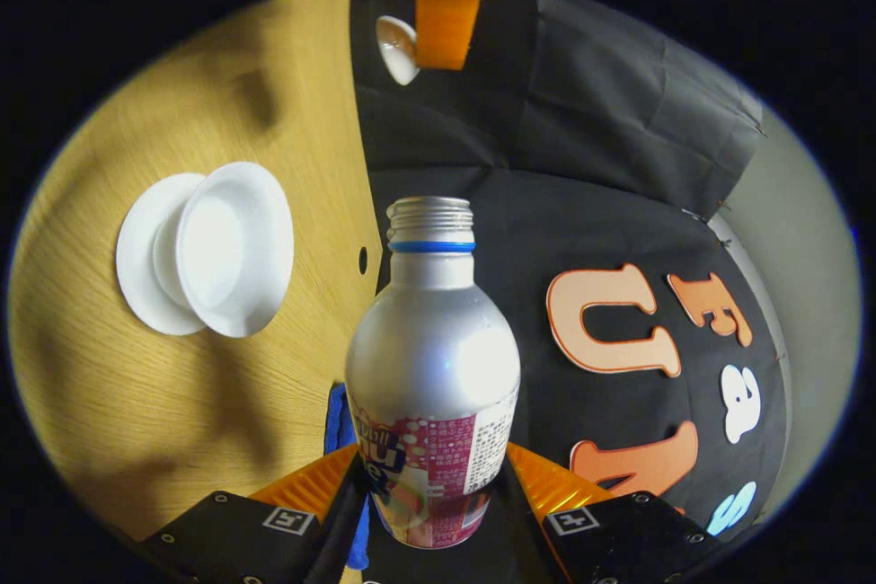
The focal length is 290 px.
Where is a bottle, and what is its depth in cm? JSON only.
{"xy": [432, 355], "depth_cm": 8.1}
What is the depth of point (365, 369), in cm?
8.6
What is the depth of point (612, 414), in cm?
42.7
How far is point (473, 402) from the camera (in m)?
0.081
